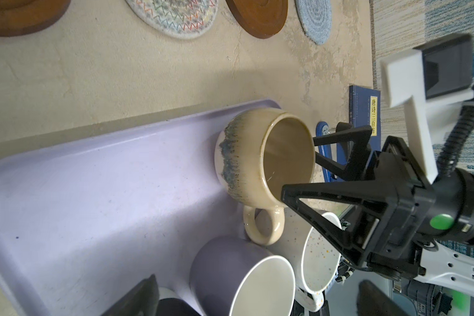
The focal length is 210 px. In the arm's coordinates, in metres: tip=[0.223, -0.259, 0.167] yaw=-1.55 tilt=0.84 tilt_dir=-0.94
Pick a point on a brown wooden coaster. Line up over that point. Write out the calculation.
Brown wooden coaster: pixel (41, 9)
Going straight down, the gripper lands at: (157, 226)
Gap right in the picture ≈ -0.075 m
Gap up in the picture ≈ 0.155 m
Picture right, in the arm's axes = (cos(yaw), sin(yaw)) = (cos(-1.55), sin(-1.55)) = (0.021, -1.000)
Picture up, in the arm's axes = (-sin(yaw), cos(yaw)) = (1.000, 0.021)
Move = gap right × picture right + gap up × picture up = -0.075 × (0.021, -1.000) + 0.155 × (1.000, 0.021) = (0.153, 0.078) m
New position = tip + move = (0.223, -0.259) + (0.153, 0.078) = (0.376, -0.181) m
Distance to move = √(0.153² + 0.078²) = 0.172 m
Lined up already (within 0.02 m)? 0.172 ≥ 0.02, so no
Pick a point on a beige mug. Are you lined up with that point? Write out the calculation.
Beige mug: pixel (267, 130)
Going straight down, the gripper lands at: (157, 226)
Gap right in the picture ≈ 0.061 m
Gap up in the picture ≈ 0.082 m
Picture right, in the arm's axes = (cos(yaw), sin(yaw)) = (cos(-1.55), sin(-1.55)) = (0.021, -1.000)
Picture up, in the arm's axes = (-sin(yaw), cos(yaw)) = (1.000, 0.021)
Move = gap right × picture right + gap up × picture up = 0.061 × (0.021, -1.000) + 0.082 × (1.000, 0.021) = (0.083, -0.059) m
New position = tip + move = (0.223, -0.259) + (0.083, -0.059) = (0.306, -0.318) m
Distance to move = √(0.083² + (-0.059)²) = 0.102 m
Lined up (within 0.02 m)? 0.102 ≥ 0.02, so no
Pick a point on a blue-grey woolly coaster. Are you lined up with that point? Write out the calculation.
Blue-grey woolly coaster: pixel (312, 16)
Going straight down, the gripper lands at: (157, 226)
Gap right in the picture ≈ 0.239 m
Gap up in the picture ≈ 0.285 m
Picture right, in the arm's axes = (cos(yaw), sin(yaw)) = (cos(-1.55), sin(-1.55)) = (0.021, -1.000)
Picture up, in the arm's axes = (-sin(yaw), cos(yaw)) = (1.000, 0.021)
Move = gap right × picture right + gap up × picture up = 0.239 × (0.021, -1.000) + 0.285 × (1.000, 0.021) = (0.290, -0.233) m
New position = tip + move = (0.223, -0.259) + (0.290, -0.233) = (0.513, -0.492) m
Distance to move = √(0.290² + (-0.233)²) = 0.372 m
Lined up (within 0.02 m)? 0.372 ≥ 0.02, so no
